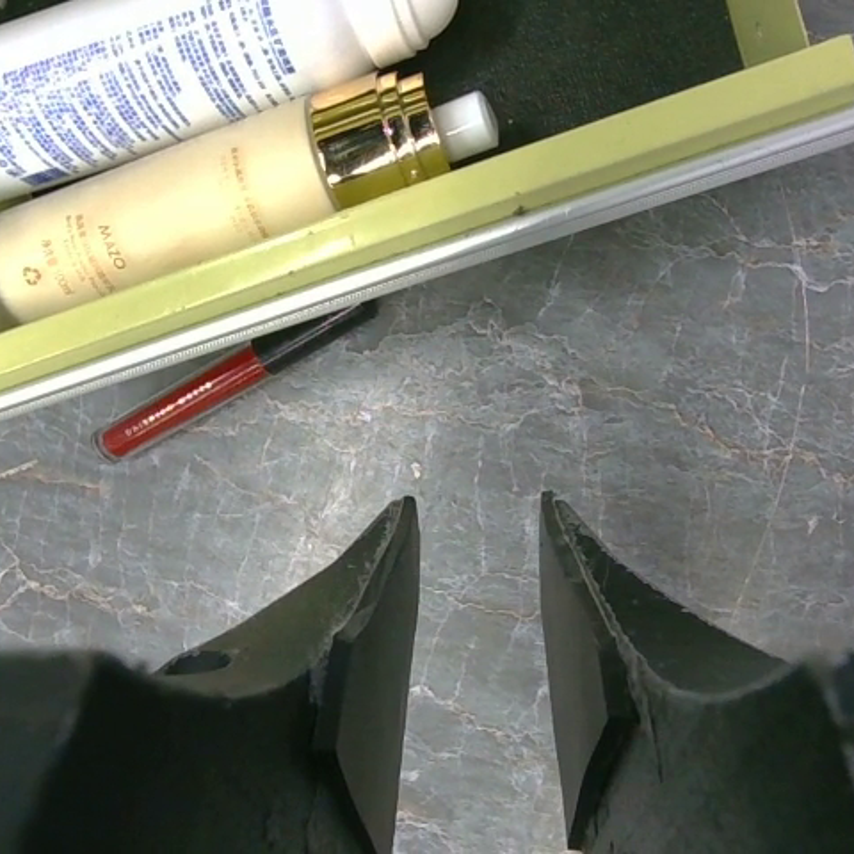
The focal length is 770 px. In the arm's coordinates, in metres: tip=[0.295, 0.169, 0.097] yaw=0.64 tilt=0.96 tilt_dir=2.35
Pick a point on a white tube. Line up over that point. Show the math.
White tube: at (77, 88)
Spot straight below the gripper: (534, 501)
Gap right in the image ≈ -0.115 m
Gap up in the image ≈ 0.112 m
Image right, in the arm's axes = (cos(yaw), sin(yaw)) = (cos(0.64), sin(0.64)) = (0.802, 0.597)
Image up, in the arm's axes = (-sin(yaw), cos(yaw)) = (-0.597, 0.802)
Move = gap right · image right + gap up · image up = -0.115 · (0.802, 0.597) + 0.112 · (-0.597, 0.802) = (-0.159, 0.021) m
Target = tip + move = (0.295, 0.169) + (-0.159, 0.021) = (0.136, 0.190) m
Length of the move = √((-0.159)² + 0.021²) = 0.160 m
Lined up already (within 0.02 m)? 0.160 ≥ 0.02, so no
